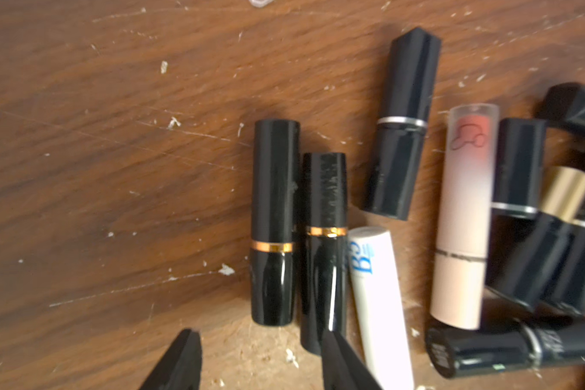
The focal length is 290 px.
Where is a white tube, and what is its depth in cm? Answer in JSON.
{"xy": [378, 307], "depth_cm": 12.4}
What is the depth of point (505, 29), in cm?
14.8
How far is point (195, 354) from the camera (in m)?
0.085
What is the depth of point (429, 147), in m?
0.144
